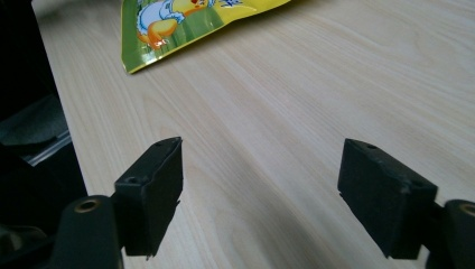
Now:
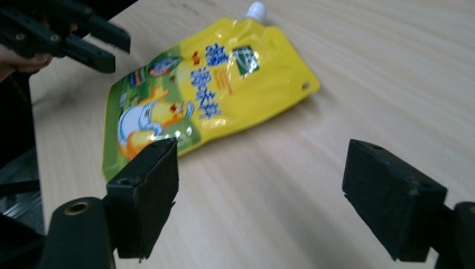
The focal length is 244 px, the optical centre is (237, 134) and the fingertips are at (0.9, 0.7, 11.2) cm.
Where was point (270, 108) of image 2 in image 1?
out of view
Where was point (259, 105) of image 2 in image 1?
out of view
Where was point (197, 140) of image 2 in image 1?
[220, 25]
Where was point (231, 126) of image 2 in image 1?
[252, 12]
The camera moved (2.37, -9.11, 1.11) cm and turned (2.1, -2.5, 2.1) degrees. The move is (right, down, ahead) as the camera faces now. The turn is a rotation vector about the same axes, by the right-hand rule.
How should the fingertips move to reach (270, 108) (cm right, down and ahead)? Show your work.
Match in image 1: out of view, so can't triangulate
Depth by eye ≈ 19.6 cm
Right of the camera = (x − centre x) × depth / focal length = (270 − 237) × 19.6 / 244 = 2.7 cm
Down from the camera = (y − centre y) × depth / focal length = (108 − 134) × 19.6 / 244 = -2.1 cm
From the fingertips = (right, down, depth) − fingertips = (2.7, -2.1, 19.6) − (0.9, 0.7, 11.2) = (1.8, -2.8, 8.4) cm
Would closing now pinch that exact spot? no
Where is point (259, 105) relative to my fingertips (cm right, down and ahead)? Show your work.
Match in image 1: out of view, so can't triangulate
Depth by eye ≈ 20.2 cm
Right of the camera = (x − centre x) × depth / focal length = (259 − 237) × 20.2 / 244 = 1.8 cm
Down from the camera = (y − centre y) × depth / focal length = (105 − 134) × 20.2 / 244 = -2.4 cm
From the fingertips = (right, down, depth) − fingertips = (1.8, -2.4, 20.2) − (0.9, 0.7, 11.2) = (0.9, -3.1, 9.0) cm
Would closing now pinch that exact spot? no
